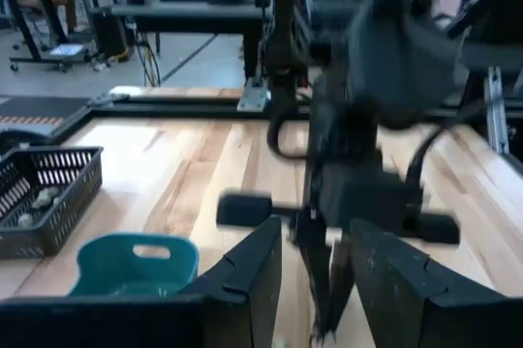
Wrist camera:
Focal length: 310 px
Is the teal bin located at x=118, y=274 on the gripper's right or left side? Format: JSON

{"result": "left"}

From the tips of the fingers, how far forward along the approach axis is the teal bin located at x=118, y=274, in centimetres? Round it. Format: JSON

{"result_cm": 14}

